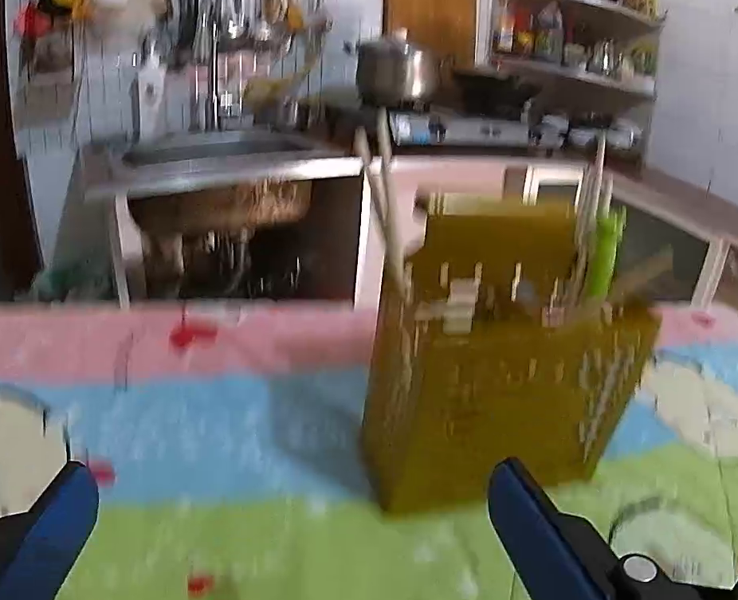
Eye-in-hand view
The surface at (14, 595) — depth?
Roughly 5.7 cm from the viewpoint.

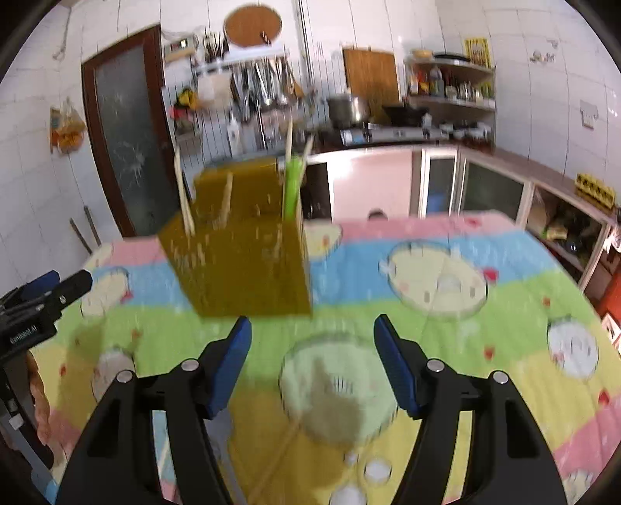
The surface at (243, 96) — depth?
Roughly 117.6 cm from the viewpoint.

